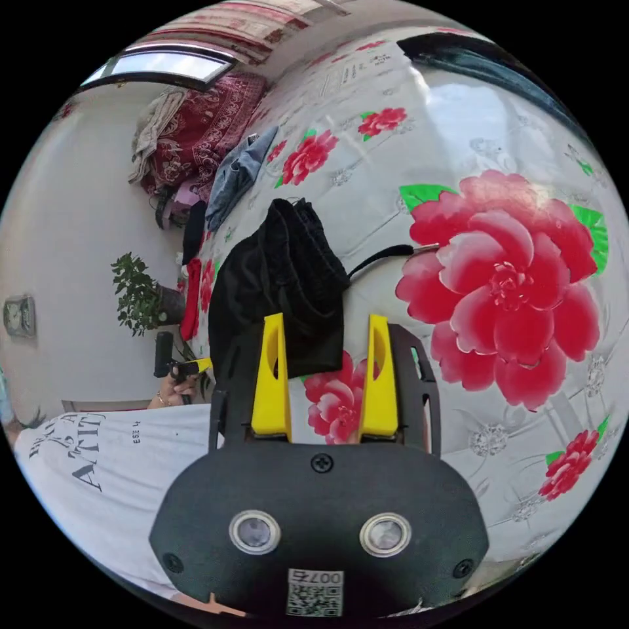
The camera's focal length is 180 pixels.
> What's the extra depth of the point at (210, 273) beyond the point at (401, 266)?
A) 234 mm B) 129 mm C) 425 mm D) 770 mm
C) 425 mm
> What's the extra depth of the point at (344, 297) beyond the point at (447, 279)?
A) 147 mm B) 73 mm C) 37 mm
B) 73 mm
> What's the extra depth of the point at (327, 225) beyond the point at (403, 244)?
A) 69 mm B) 33 mm
A) 69 mm
> What depth would a depth sensor at the camera report for the point at (208, 291)?
A) 591 mm B) 345 mm
A) 591 mm
> What's the distance between the point at (208, 291) and the point at (403, 244)?
A) 2470 mm B) 634 mm C) 1569 mm D) 997 mm
B) 634 mm
